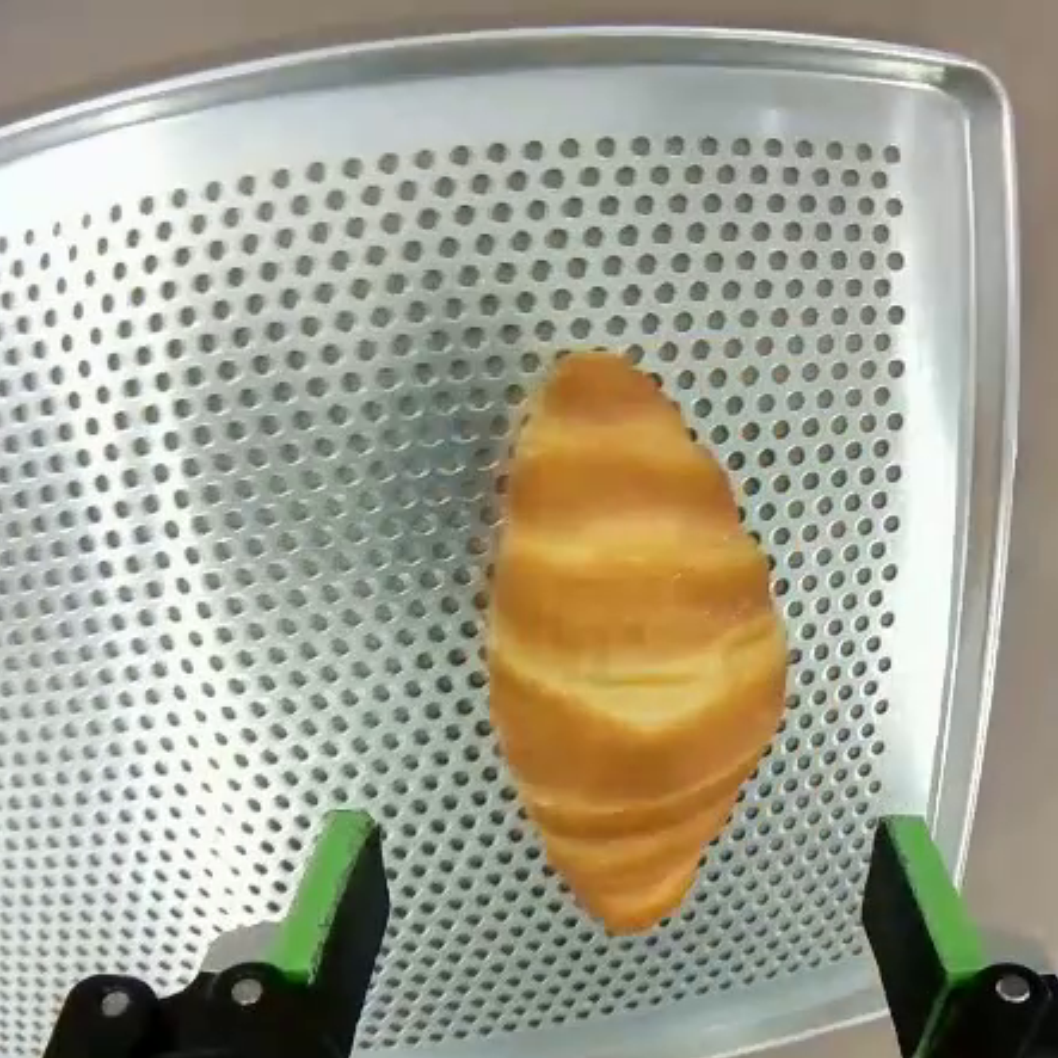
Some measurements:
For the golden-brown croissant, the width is 6.5 centimetres.
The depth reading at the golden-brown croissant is 16.9 centimetres.
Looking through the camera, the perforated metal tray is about 18.2 centimetres away.
